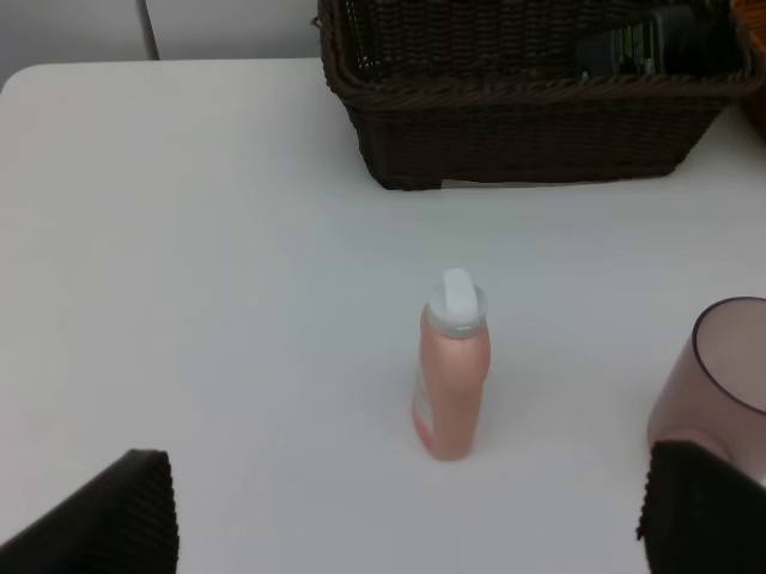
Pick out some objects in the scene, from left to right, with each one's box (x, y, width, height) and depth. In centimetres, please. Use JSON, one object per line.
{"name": "dark brown wicker basket", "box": [318, 0, 443, 190], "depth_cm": 44.7}
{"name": "pink bottle", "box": [413, 269, 78, 191], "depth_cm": 33.7}
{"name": "black bottle", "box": [577, 6, 164, 73], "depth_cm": 49.6}
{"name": "pink cup", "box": [648, 298, 118, 183], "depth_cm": 33.0}

